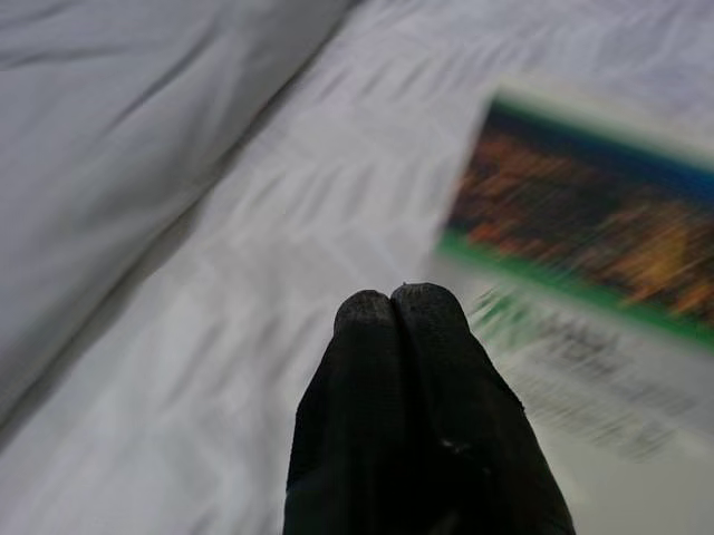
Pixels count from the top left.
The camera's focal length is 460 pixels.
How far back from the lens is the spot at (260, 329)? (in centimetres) 17.9 cm
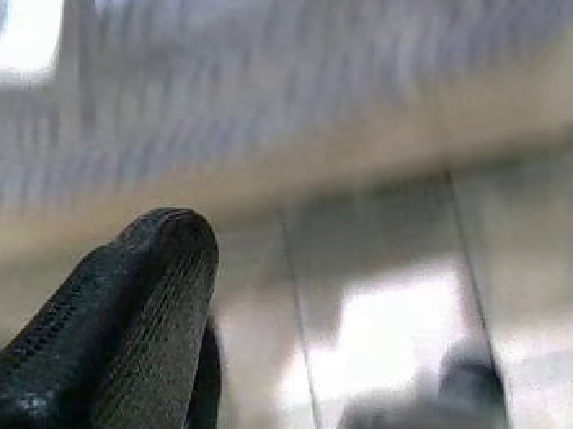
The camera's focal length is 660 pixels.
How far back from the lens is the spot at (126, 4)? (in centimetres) 31.6 cm
